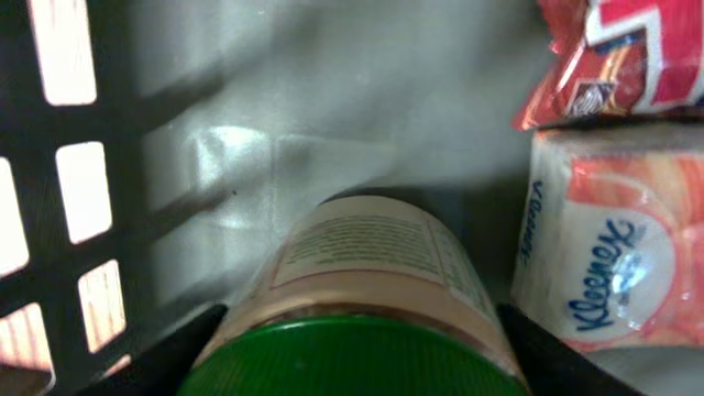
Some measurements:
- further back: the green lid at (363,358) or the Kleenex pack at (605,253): Kleenex pack
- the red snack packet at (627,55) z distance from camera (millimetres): 74
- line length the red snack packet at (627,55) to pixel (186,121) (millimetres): 113
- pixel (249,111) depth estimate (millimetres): 106
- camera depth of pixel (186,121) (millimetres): 107
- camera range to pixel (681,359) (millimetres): 117
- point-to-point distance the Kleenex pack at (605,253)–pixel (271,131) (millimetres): 92
